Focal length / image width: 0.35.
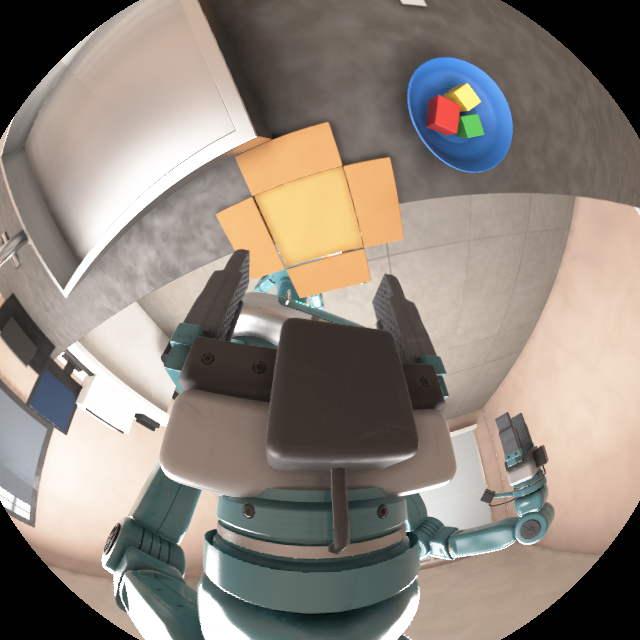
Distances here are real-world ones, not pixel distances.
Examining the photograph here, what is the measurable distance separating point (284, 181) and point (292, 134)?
0.236 ft

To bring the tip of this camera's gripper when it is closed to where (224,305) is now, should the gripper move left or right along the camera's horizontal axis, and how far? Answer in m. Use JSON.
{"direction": "left", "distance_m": 0.043}

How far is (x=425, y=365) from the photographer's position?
3.26 inches

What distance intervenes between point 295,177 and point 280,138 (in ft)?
0.208

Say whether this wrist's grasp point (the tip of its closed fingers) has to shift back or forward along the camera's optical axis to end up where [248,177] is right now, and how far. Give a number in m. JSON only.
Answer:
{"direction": "forward", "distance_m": 0.108}

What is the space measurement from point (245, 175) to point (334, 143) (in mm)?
134

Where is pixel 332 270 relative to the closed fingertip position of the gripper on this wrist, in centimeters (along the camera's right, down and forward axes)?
(2.5, -5.6, 22.5)

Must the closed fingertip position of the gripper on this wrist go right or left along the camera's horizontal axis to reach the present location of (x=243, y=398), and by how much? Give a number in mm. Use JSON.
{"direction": "left", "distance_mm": 20}

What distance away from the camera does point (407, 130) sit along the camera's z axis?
0.712 ft

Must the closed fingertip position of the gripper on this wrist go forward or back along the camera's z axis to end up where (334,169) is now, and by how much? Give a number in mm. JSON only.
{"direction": "forward", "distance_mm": 110}

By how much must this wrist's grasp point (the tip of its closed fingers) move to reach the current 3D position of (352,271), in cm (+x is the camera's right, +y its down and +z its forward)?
(6.0, -5.5, 22.7)

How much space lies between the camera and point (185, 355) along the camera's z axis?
0.075 m

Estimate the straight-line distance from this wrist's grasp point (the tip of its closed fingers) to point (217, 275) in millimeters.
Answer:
69

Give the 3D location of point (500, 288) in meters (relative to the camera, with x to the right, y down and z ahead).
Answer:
(1.555, -0.271, 1.452)

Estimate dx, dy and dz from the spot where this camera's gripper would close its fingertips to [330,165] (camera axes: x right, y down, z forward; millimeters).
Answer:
(18, -184, 101)

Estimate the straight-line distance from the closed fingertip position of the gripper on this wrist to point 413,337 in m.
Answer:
0.080

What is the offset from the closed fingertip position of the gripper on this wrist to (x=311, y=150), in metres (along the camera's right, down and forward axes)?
(-0.009, -0.200, 0.085)

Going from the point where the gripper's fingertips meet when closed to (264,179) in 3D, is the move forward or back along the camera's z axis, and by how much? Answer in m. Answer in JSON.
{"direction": "forward", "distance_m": 0.113}

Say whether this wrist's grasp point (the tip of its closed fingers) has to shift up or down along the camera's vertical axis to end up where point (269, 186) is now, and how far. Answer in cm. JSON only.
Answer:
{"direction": "up", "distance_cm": 16.3}

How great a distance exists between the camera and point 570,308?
115.5cm
